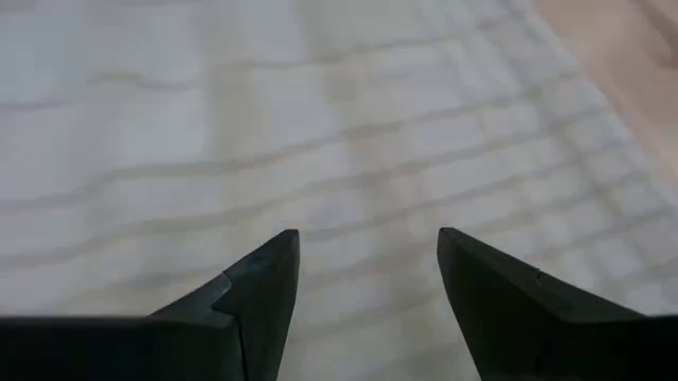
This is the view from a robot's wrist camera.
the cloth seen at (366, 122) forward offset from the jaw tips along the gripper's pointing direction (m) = 0.083
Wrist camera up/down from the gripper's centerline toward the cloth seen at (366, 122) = up
